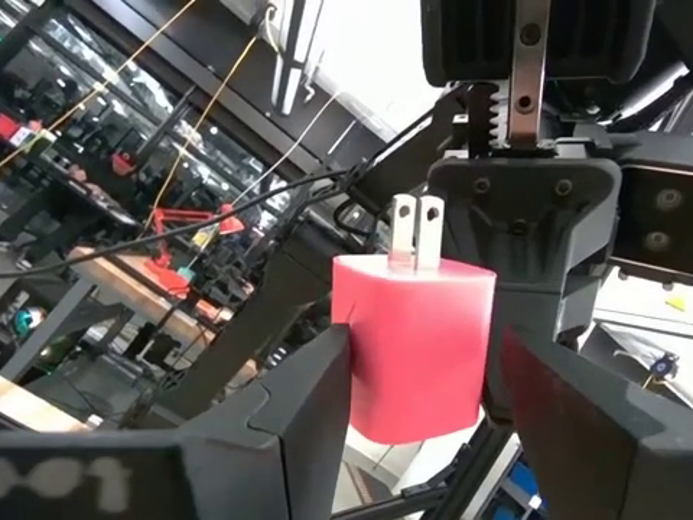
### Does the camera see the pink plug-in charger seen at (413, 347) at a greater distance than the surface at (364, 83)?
No

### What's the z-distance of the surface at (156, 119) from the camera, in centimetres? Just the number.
424

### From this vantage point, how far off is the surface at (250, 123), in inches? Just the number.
168

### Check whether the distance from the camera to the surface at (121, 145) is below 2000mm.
No

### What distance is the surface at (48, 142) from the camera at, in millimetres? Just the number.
4083

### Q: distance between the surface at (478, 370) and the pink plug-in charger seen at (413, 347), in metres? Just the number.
0.02

